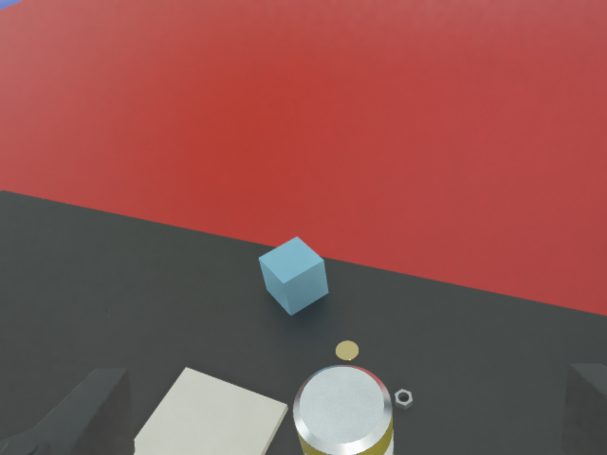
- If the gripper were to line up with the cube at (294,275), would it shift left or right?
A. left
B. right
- A. left
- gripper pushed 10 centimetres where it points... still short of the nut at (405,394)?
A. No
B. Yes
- B. Yes
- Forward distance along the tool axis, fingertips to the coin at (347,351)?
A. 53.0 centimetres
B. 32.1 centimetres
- B. 32.1 centimetres
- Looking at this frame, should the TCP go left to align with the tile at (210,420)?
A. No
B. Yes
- B. Yes
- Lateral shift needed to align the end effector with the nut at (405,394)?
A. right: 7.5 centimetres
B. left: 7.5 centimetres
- A. right: 7.5 centimetres
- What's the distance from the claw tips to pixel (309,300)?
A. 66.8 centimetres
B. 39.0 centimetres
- B. 39.0 centimetres
